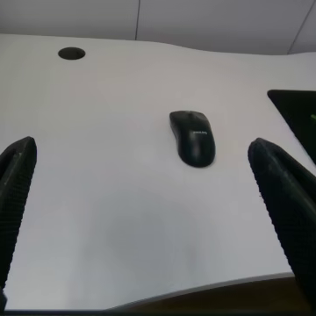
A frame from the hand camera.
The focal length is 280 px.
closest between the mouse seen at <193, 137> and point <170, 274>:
point <170, 274>
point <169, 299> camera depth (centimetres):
29
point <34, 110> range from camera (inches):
18
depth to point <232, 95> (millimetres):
572
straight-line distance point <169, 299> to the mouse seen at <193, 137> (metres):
0.22
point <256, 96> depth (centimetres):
58
